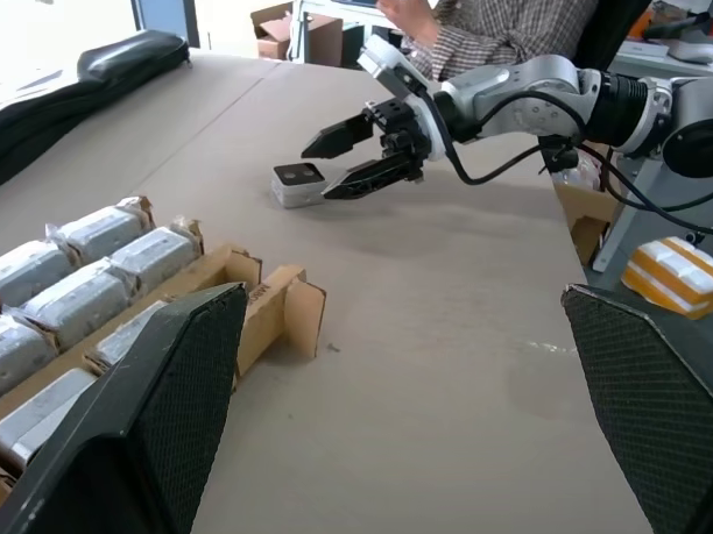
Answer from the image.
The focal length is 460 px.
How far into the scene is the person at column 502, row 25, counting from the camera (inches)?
Around 36.3 inches.

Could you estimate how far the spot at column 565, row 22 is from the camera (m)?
Around 0.846 metres.

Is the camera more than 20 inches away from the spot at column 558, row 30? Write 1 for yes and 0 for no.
1

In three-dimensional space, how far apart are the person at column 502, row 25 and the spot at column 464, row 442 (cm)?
Around 93.6 centimetres.

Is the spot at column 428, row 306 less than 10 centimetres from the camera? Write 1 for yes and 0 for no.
0

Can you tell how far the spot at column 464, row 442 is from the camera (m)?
Around 0.225 metres.

